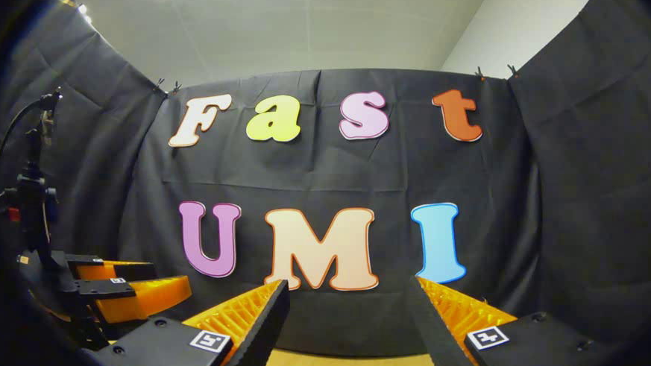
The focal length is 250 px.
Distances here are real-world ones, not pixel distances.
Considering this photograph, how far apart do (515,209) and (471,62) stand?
5.046ft

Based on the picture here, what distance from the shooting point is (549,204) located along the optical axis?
0.617m

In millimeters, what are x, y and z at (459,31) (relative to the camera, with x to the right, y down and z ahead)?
(1188, -1572, 1500)

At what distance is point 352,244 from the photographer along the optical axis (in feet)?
2.359

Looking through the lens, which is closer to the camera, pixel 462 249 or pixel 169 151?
pixel 462 249

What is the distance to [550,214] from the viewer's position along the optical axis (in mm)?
606

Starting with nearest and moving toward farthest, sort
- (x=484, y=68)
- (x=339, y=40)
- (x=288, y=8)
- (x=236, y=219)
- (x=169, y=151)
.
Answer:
1. (x=236, y=219)
2. (x=169, y=151)
3. (x=484, y=68)
4. (x=288, y=8)
5. (x=339, y=40)

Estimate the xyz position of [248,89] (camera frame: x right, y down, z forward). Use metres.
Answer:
(-0.380, -0.500, 1.029)

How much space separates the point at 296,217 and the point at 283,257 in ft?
0.508

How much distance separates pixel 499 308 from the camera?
1.921 feet

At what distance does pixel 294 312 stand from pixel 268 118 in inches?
32.45

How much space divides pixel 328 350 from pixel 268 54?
2595 mm

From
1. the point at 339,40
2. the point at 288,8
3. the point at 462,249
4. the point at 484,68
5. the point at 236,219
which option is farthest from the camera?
the point at 339,40

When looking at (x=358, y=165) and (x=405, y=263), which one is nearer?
(x=405, y=263)

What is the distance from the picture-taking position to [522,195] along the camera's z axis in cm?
69.2

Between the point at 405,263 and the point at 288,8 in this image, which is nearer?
the point at 405,263

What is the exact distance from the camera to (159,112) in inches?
41.51

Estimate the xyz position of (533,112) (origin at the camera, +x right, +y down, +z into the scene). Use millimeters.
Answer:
(912, -346, 711)

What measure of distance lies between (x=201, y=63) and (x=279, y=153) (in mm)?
2223

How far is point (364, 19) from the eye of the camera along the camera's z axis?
1.565 meters

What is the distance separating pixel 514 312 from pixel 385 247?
647 mm

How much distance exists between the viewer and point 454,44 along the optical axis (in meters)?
1.674

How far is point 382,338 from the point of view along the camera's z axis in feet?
1.939
